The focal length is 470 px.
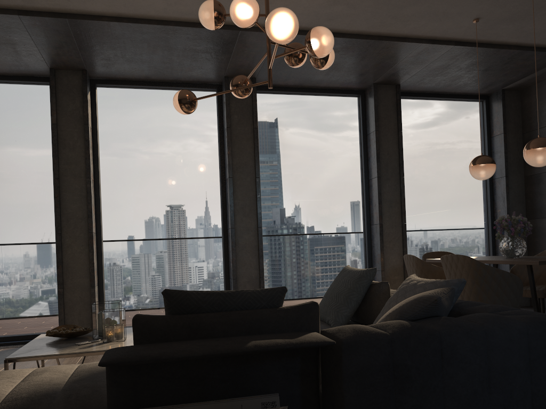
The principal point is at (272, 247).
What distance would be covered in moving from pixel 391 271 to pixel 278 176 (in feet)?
6.24

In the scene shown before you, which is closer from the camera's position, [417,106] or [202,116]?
[202,116]

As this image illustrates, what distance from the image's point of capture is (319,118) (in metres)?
6.16

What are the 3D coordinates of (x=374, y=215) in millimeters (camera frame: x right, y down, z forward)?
(1321, -419, 6126)

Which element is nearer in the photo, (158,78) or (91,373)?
(91,373)

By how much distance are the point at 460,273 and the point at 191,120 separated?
3.71 meters

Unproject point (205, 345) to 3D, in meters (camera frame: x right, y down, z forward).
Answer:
(-0.25, 0.36, 1.75)

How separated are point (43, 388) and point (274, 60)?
426 cm

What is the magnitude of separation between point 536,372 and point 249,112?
4493mm

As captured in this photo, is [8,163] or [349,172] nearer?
[8,163]

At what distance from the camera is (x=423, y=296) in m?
2.09

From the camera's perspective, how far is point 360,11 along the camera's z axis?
4267 mm

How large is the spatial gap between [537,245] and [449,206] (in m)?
1.26

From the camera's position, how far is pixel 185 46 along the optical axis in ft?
15.5

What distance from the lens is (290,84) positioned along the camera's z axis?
234 inches

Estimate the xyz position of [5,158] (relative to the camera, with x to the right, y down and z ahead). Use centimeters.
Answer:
(-300, -100, 528)

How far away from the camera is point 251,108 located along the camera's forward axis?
5.67 meters

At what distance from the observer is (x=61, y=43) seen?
4559mm

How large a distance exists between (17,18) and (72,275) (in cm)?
255

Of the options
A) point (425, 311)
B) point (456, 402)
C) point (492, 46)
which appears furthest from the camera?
point (492, 46)

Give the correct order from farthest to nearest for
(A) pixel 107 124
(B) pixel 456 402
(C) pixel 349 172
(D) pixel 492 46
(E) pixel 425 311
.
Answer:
(C) pixel 349 172 → (A) pixel 107 124 → (D) pixel 492 46 → (E) pixel 425 311 → (B) pixel 456 402

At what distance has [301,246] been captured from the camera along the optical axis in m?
6.07

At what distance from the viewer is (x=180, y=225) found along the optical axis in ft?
18.8
